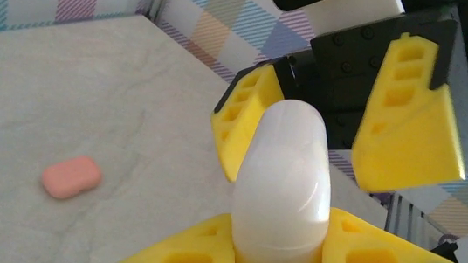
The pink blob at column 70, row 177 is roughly 1.7 inches across.
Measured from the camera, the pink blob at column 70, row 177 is 15.5 inches away.
